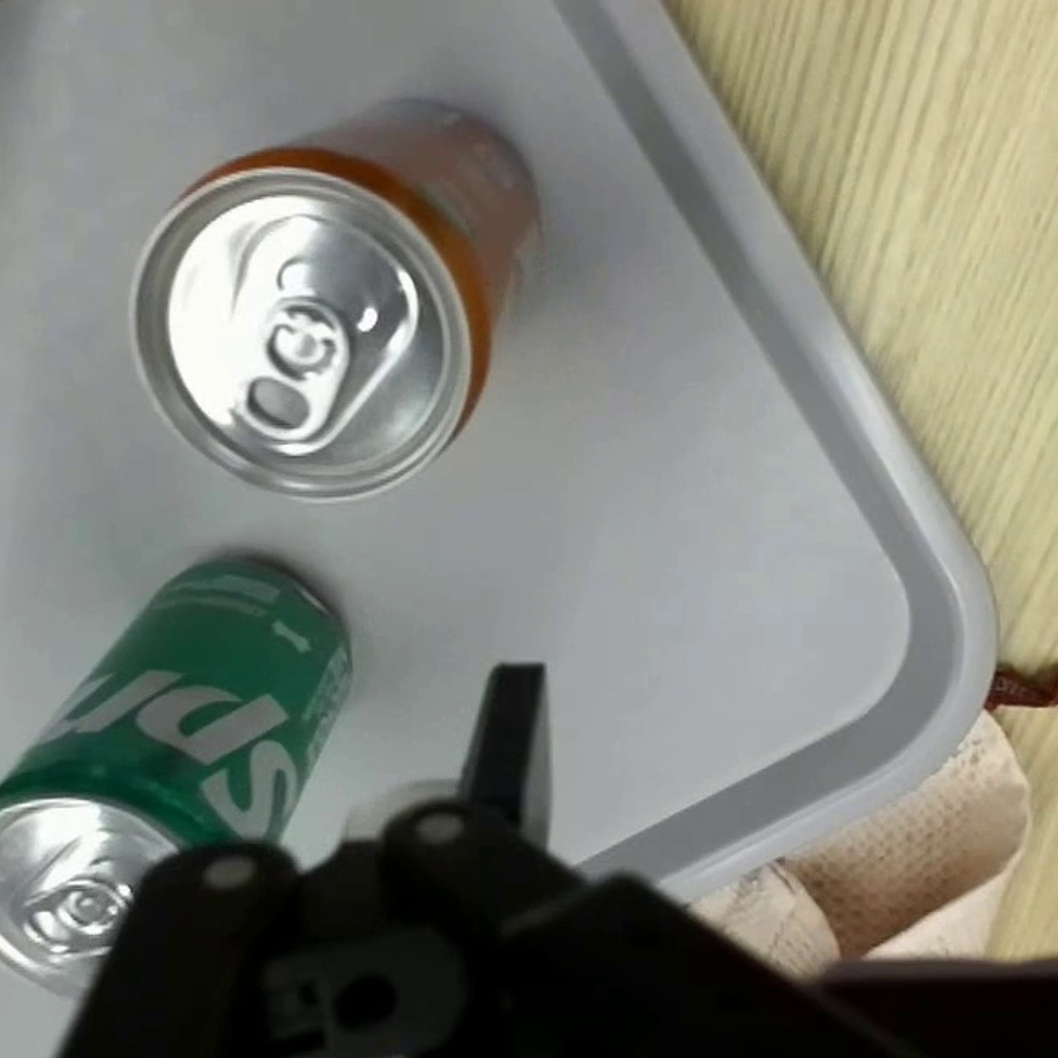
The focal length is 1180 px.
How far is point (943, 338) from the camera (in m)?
0.295
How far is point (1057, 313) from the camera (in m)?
0.292
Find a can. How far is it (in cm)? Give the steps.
Pixel: (343, 253)
Edge pixels: (164, 220), (491, 351)
Apparent size = √((491 − 164)² + (351 − 220)²) = 352 px
Physical size ≈ 5.3 cm
Distance = focal length × physical size / apparent size = 1180 × 5.3 / 352 = 17.8 cm
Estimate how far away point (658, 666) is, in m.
0.332
